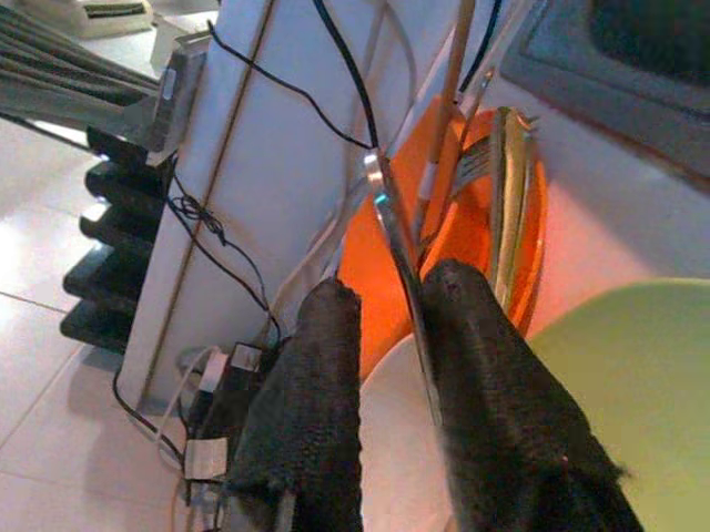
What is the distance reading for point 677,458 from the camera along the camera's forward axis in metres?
0.128

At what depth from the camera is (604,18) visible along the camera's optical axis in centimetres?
27.5

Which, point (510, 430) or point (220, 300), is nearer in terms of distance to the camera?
point (510, 430)

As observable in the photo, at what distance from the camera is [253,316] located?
577mm

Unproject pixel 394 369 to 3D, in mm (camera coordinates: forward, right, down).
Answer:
(189, 15, 43)

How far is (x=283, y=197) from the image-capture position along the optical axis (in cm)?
48.2

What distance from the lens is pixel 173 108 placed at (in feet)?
1.275

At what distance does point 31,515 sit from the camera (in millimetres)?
533

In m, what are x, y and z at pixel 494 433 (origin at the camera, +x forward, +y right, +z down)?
(0.062, 0.019, 0.023)

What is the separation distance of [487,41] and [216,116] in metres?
0.261

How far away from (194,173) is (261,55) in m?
0.136

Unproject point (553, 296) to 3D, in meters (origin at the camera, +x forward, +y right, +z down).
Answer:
(0.209, 0.092, 0.014)

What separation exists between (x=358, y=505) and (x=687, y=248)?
0.153 m

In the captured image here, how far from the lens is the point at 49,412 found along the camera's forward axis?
627 mm

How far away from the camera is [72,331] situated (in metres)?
0.649

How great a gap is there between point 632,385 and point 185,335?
0.568 m

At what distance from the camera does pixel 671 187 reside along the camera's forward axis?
0.562 feet

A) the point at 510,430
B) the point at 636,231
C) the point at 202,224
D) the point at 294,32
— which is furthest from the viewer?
the point at 202,224

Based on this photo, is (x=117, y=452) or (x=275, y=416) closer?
(x=275, y=416)

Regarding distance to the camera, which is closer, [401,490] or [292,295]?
[401,490]

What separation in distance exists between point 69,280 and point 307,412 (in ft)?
2.141

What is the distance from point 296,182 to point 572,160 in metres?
0.296

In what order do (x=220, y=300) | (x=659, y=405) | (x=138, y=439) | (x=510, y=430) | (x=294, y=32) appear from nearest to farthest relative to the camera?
1. (x=510, y=430)
2. (x=659, y=405)
3. (x=294, y=32)
4. (x=220, y=300)
5. (x=138, y=439)
